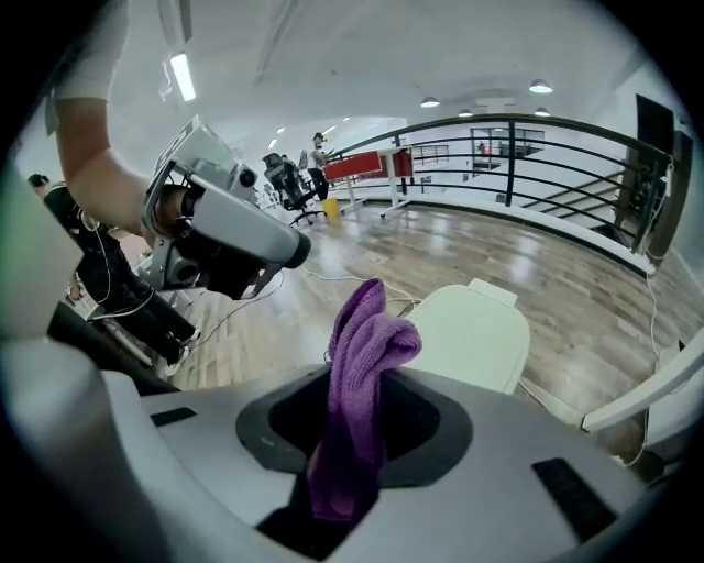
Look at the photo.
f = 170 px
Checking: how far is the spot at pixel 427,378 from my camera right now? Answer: 7.7 centimetres
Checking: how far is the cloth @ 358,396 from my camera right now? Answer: 8.2 centimetres
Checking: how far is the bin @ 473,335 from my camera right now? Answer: 23.0 centimetres
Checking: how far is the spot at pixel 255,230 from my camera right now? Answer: 8.1 centimetres
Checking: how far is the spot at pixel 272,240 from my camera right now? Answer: 8.6 centimetres
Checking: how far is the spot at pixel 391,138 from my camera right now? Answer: 182.6 centimetres
